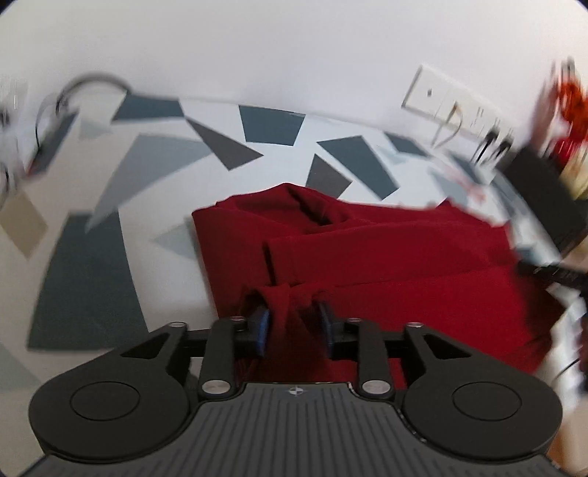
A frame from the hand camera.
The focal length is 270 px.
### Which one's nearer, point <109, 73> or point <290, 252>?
Of point <109, 73> and point <290, 252>, the one in front from the camera's view is point <290, 252>.

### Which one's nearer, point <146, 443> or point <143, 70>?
Of point <146, 443> and point <143, 70>, the one in front from the camera's view is point <146, 443>.

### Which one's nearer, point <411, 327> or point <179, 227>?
Of point <411, 327> and point <179, 227>, the one in front from the camera's view is point <411, 327>.

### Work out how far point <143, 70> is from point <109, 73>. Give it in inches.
The Euclidean distance from point <143, 70> to point <109, 73> measures 2.3 inches.

